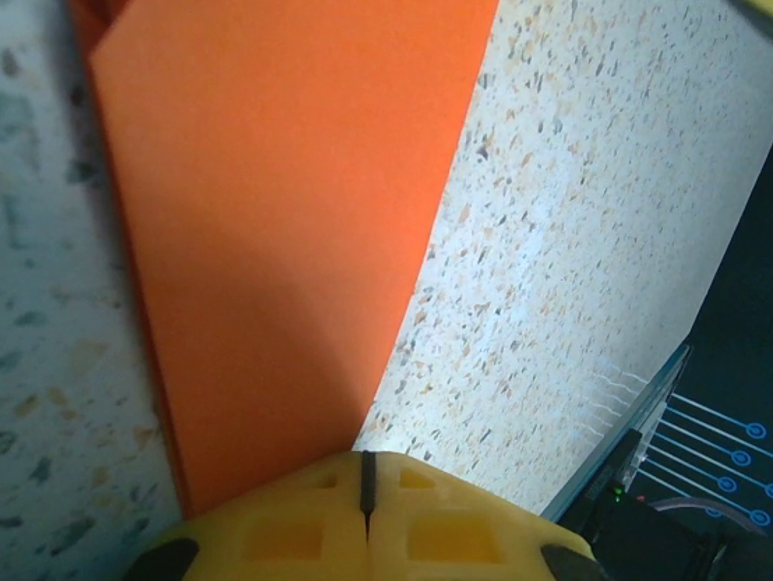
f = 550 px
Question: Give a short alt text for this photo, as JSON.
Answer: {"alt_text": "Wrist-camera view of a yellow gripper over a flat orange item on a speckled white surface"}

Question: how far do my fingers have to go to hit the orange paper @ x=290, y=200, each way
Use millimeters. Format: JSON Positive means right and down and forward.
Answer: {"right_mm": -9, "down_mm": -54, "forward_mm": -11}

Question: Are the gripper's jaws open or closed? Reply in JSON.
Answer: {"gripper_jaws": "closed"}

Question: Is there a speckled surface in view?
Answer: Yes, there is a pale surface covered in small specks.

